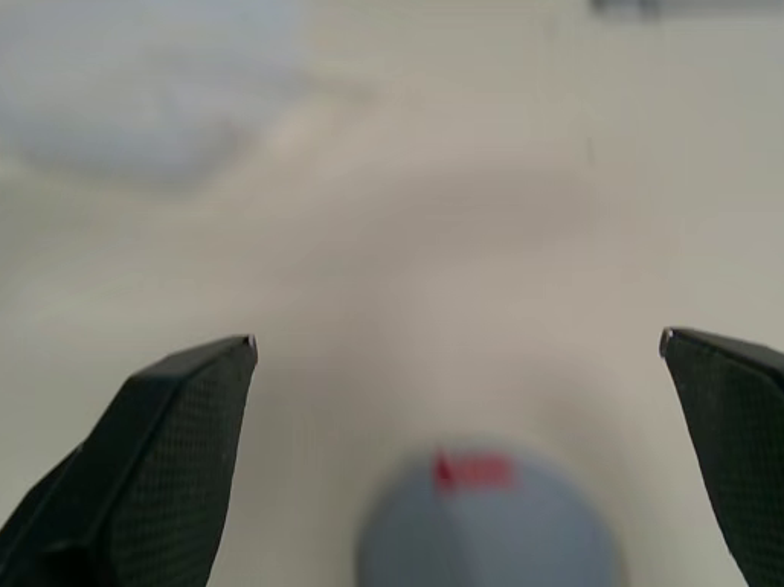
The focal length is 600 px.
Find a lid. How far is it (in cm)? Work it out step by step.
Pixel: (485, 570)
Endpoints: (356, 559), (620, 559)
Size in pixels = 620 - 356 = 264 px
Actual size ~ 5.1 cm
Depth = focal length * actual size / size in pixels = 600 * 5.1 / 264 = 11.6 cm
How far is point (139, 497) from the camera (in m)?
0.06
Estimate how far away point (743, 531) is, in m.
0.08
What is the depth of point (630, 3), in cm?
43.3
